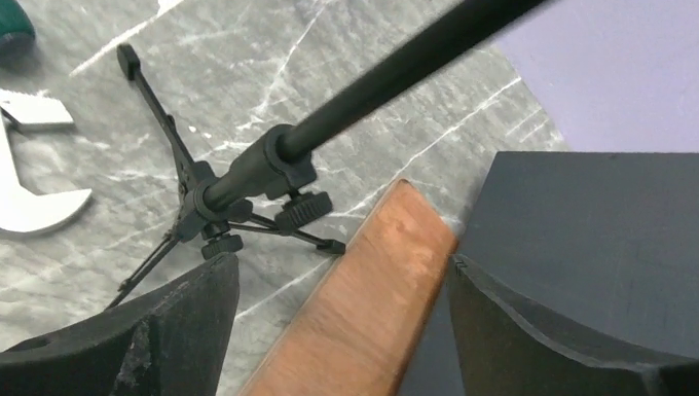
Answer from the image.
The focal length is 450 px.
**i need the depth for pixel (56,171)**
~253 millimetres

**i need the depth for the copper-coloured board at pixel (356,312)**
~327 millimetres

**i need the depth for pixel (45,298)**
~238 millimetres

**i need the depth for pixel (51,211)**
~236 millimetres

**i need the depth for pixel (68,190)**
~254 millimetres

